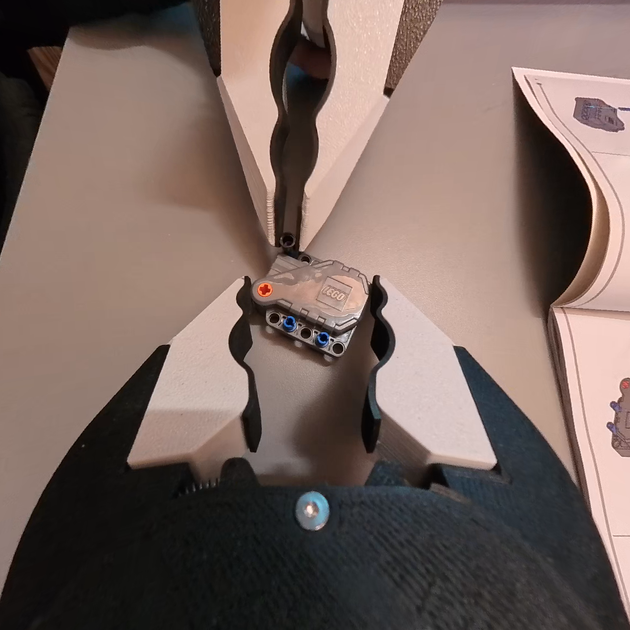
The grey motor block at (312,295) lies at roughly 0.129 m from the camera.
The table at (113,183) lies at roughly 0.164 m from the camera.
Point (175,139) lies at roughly 0.173 m from the camera.
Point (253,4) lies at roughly 0.096 m from the camera.
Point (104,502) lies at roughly 0.055 m from the camera.
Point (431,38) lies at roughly 0.204 m from the camera.
